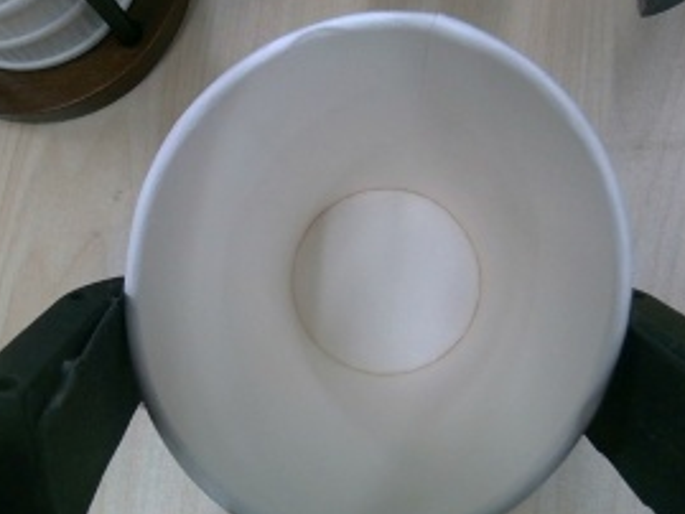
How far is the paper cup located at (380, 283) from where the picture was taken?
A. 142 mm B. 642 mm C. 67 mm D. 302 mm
A

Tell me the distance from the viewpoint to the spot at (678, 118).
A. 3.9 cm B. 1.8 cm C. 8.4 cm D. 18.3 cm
D

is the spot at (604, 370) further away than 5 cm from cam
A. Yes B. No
A

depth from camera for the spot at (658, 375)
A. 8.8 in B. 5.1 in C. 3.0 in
C

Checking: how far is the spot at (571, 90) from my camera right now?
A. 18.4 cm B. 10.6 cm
A

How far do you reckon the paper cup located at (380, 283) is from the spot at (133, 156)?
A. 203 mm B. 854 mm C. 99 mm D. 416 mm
C

